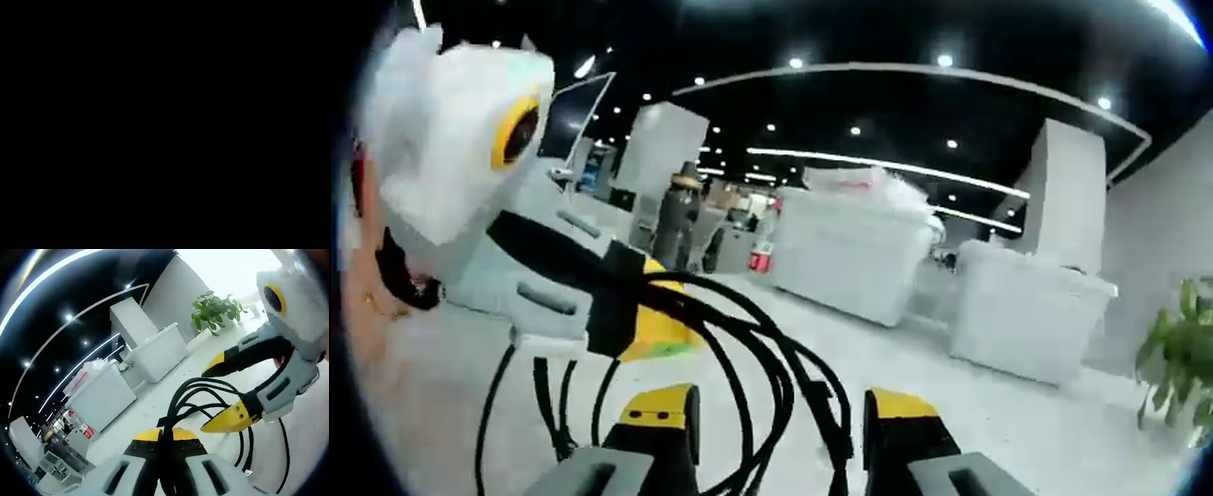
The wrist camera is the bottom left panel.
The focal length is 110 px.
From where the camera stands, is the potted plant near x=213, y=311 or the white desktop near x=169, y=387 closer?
The white desktop, by the look of it.
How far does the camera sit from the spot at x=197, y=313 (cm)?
I'd say 75.2 centimetres.
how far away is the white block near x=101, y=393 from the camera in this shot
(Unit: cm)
Approximately 53.0 centimetres.
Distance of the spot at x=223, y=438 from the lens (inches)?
Around 5.7 inches.
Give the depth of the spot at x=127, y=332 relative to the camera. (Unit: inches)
Looks like 99.7 inches.
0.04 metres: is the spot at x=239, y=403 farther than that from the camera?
yes
